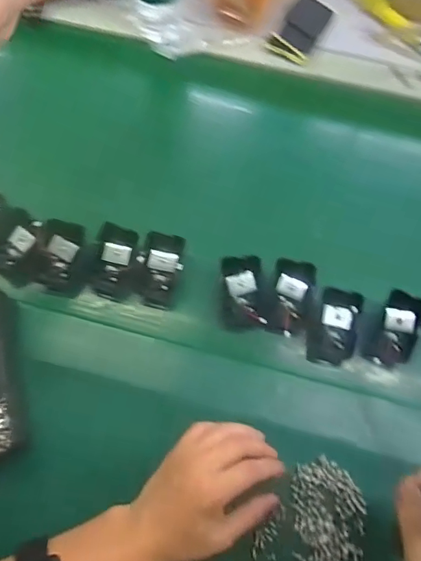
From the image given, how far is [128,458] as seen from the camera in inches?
21.33

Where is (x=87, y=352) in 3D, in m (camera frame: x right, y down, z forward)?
(-0.139, 0.081, 0.563)

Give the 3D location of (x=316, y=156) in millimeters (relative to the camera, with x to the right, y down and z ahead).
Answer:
(178, -208, 799)

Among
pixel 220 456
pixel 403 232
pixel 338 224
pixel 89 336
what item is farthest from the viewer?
pixel 338 224

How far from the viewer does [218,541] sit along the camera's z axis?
406mm

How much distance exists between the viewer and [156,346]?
0.542 metres

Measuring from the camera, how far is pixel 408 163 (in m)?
0.811

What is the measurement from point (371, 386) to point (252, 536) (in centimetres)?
18.0

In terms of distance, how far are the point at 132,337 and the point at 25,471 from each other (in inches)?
7.14

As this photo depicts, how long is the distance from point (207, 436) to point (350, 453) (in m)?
0.143

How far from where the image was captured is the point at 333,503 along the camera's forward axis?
0.448 meters

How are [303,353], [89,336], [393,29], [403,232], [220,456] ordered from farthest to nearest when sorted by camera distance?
[403,232] > [393,29] > [89,336] > [303,353] > [220,456]

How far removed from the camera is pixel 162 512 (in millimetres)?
403

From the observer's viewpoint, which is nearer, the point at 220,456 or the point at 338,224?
the point at 220,456

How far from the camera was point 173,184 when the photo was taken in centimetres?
89.6

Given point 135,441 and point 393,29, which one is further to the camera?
point 393,29

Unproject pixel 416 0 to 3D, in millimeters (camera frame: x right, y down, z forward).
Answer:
(282, -382, 633)

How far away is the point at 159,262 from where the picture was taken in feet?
1.715

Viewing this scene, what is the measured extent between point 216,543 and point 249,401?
0.430ft

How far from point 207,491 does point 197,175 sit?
61.6 cm

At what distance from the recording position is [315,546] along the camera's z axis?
0.436 meters

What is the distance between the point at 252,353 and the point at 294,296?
0.076 m
